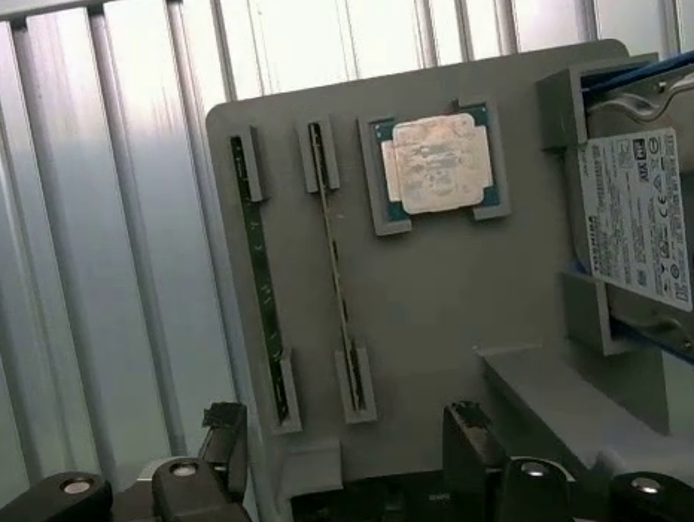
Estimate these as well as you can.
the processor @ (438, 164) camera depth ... 10.7 inches
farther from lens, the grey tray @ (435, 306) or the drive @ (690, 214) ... the grey tray
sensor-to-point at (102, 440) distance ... 12.0 inches
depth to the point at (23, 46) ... 11.0 inches
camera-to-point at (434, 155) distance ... 10.7 inches
